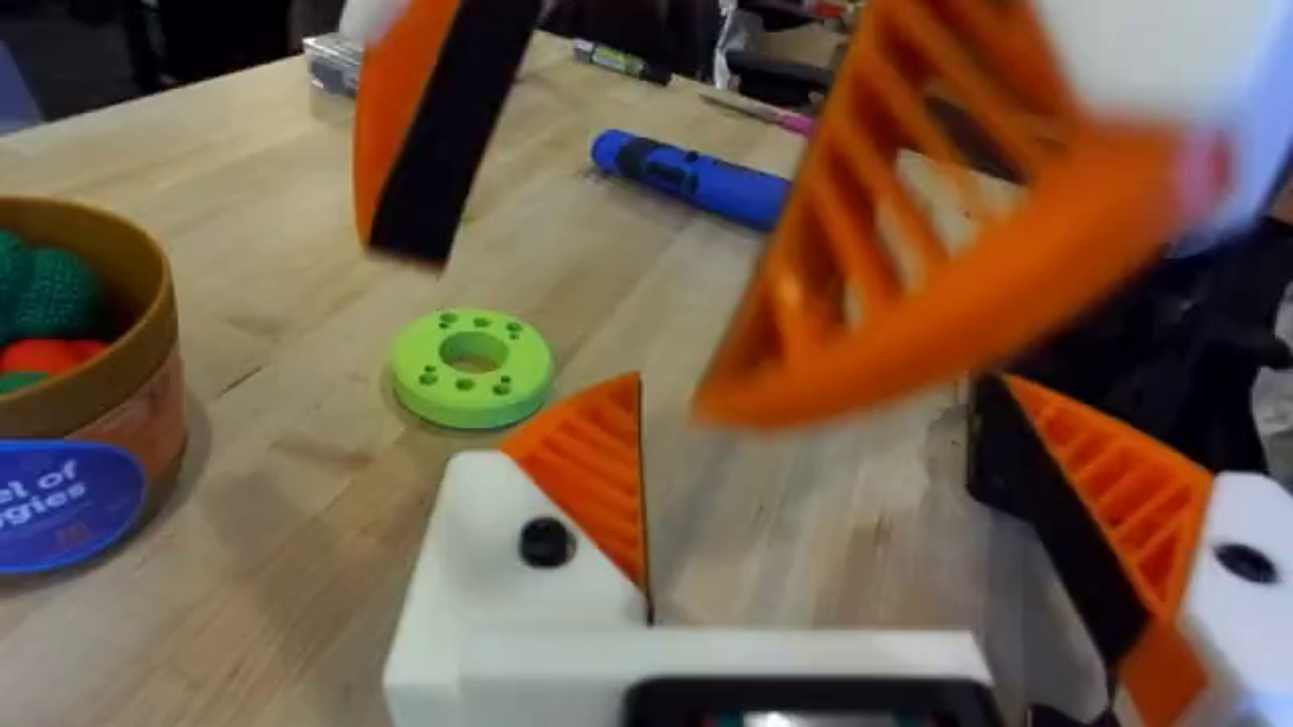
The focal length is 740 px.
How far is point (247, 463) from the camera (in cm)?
34.4
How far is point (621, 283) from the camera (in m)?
0.53
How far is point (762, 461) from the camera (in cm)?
41.7
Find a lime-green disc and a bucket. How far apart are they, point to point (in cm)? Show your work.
Lime-green disc: at (469, 354), depth ≈ 42.6 cm
Bucket: at (91, 425), depth ≈ 25.1 cm
Gap in the image plane ≈ 9.3 cm
Depth gap = 42.6 - 25.1 = 17.5 cm
Straight-line distance = √(gap in the image plane² + depth gap²) = √(9.3² + 17.5²) = 19.8 cm
